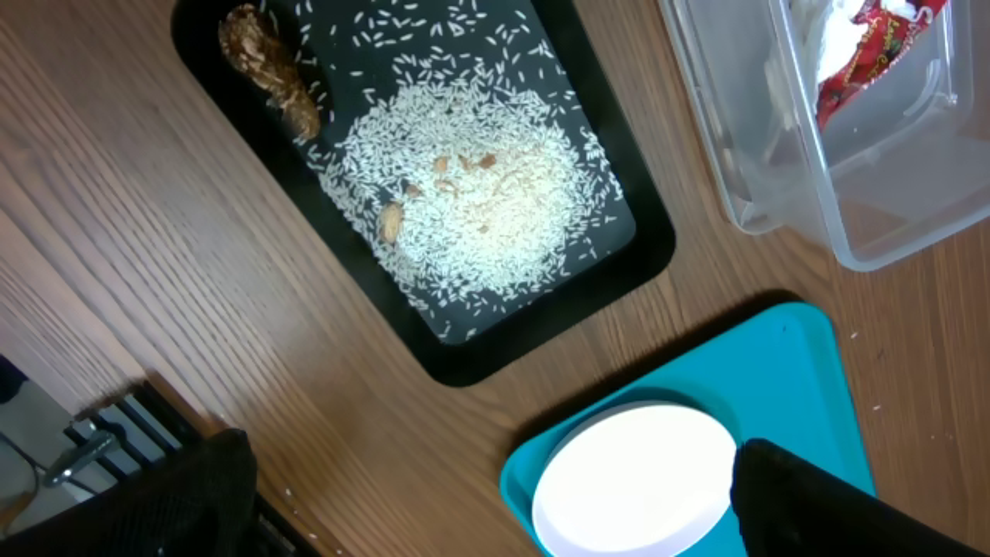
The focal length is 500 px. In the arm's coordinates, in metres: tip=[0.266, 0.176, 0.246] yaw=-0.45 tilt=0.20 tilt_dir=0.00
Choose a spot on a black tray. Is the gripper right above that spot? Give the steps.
Black tray: pixel (461, 364)
Where the gripper would land: (428, 194)
Gap right in the image: about 0.019 m
Gap up in the image: about -0.122 m
Image right, in the arm's axes = (cos(yaw), sin(yaw)) = (cos(-0.45), sin(-0.45)) = (0.900, -0.435)
Image up, in the arm's axes = (-sin(yaw), cos(yaw)) = (0.435, 0.900)
Move = gap right * image right + gap up * image up = 0.019 * (0.900, -0.435) + (-0.122) * (0.435, 0.900) = (-0.036, -0.118) m
Goal = tip + move = (0.266, 0.176) + (-0.036, -0.118) = (0.230, 0.058) m
Distance to move = sqrt((-0.036)^2 + (-0.118)^2) = 0.123 m
Lined up (within 0.02 m)? 0.123 >= 0.02, so no
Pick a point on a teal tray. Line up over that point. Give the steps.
Teal tray: pixel (761, 376)
Where the gripper would land: (428, 194)
Gap right in the image: about 0.279 m
Gap up in the image: about -0.165 m
Image right, in the arm's axes = (cos(yaw), sin(yaw)) = (cos(-0.45), sin(-0.45)) = (0.900, -0.435)
Image up, in the arm's axes = (-sin(yaw), cos(yaw)) = (0.435, 0.900)
Move = gap right * image right + gap up * image up = 0.279 * (0.900, -0.435) + (-0.165) * (0.435, 0.900) = (0.179, -0.270) m
Goal = tip + move = (0.266, 0.176) + (0.179, -0.270) = (0.445, -0.094) m
Distance to move = sqrt(0.179^2 + (-0.270)^2) = 0.324 m
Lined up to begin with (within 0.02 m)? 0.324 >= 0.02, so no
